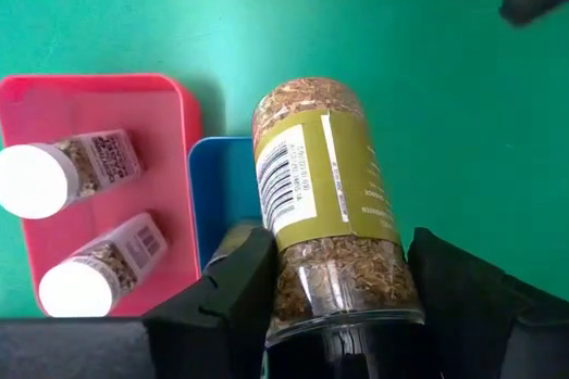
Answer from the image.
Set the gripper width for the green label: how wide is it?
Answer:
1.5 inches
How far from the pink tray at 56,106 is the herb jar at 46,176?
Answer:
3.9 inches
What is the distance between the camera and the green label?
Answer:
3.8 inches
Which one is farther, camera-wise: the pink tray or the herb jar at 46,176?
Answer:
the pink tray
